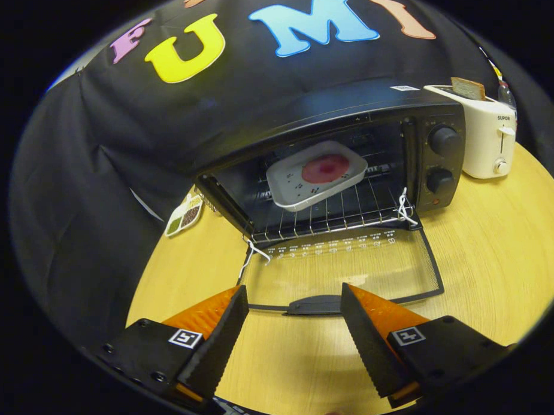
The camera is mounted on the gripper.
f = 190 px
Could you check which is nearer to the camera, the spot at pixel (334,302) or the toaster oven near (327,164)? spot at pixel (334,302)
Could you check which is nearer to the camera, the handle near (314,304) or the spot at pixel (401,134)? spot at pixel (401,134)
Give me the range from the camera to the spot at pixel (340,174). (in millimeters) 279
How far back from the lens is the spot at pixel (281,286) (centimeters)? 25.3
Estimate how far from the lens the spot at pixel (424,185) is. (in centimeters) 18.3
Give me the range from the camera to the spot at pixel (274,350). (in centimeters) 16.8
